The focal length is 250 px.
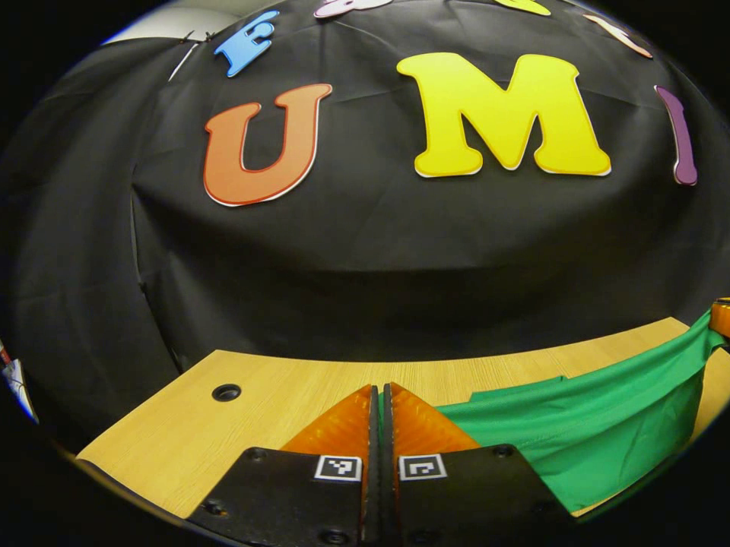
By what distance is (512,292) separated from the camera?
0.366 metres

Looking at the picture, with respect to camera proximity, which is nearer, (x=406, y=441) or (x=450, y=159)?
(x=406, y=441)

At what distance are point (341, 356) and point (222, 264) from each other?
0.348 meters

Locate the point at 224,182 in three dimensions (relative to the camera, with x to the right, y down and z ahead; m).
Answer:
(-0.303, -0.218, 0.426)

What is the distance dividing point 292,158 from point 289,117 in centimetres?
11.3

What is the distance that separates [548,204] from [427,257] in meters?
0.239

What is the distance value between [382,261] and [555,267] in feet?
1.035

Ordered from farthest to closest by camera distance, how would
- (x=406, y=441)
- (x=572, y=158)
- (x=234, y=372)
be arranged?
(x=234, y=372) → (x=572, y=158) → (x=406, y=441)

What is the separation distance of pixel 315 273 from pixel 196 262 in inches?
13.23

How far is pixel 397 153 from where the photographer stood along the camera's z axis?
355 mm

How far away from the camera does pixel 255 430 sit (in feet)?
0.825

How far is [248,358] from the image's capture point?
18.22 inches

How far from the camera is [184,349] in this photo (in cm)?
56.2

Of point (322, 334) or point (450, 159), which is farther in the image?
point (322, 334)

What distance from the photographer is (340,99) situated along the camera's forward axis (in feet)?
1.148

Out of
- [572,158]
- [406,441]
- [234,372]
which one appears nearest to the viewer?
[406,441]

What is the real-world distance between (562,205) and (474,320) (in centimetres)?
28.7

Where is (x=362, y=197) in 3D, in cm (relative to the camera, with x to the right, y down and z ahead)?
(-0.6, -14.0, 38.0)

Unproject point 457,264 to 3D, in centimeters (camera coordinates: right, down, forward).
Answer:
(14.8, -1.8, 37.1)

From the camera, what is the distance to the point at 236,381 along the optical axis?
0.377 m

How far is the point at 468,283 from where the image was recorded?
37.8 cm

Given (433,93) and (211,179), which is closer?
(433,93)

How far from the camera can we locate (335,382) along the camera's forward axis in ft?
1.214
